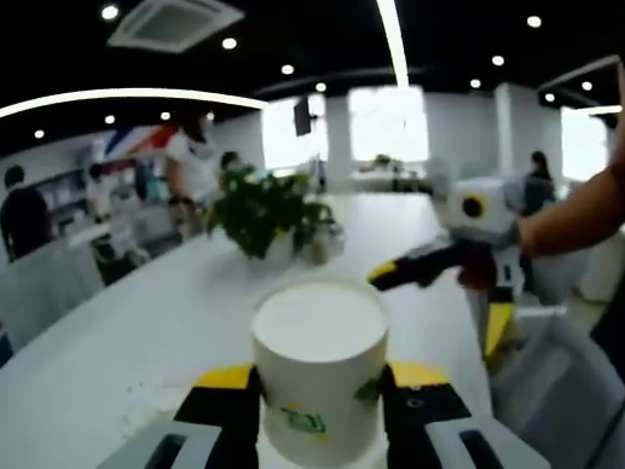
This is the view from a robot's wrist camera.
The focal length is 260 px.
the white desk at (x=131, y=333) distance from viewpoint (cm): 50.6
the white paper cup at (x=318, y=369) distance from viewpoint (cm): 7.2
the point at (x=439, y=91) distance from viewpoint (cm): 421.0
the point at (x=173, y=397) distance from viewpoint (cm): 25.0
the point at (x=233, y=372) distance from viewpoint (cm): 9.1
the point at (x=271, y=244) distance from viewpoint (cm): 78.5
